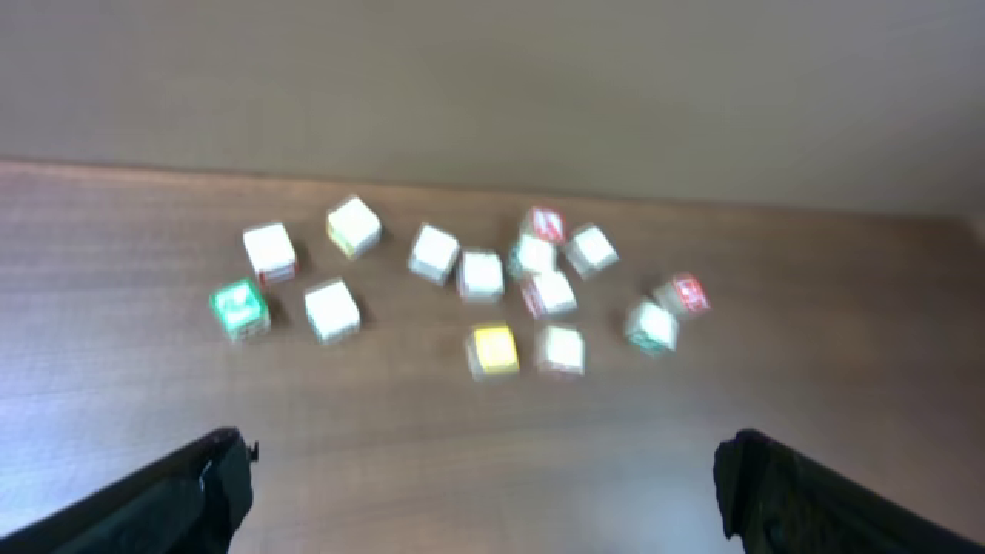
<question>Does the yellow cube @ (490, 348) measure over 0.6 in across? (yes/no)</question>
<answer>yes</answer>
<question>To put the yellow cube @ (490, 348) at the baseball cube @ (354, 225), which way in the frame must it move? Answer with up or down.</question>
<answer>up</answer>
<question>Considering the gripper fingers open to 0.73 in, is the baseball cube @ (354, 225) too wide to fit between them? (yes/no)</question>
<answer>yes</answer>
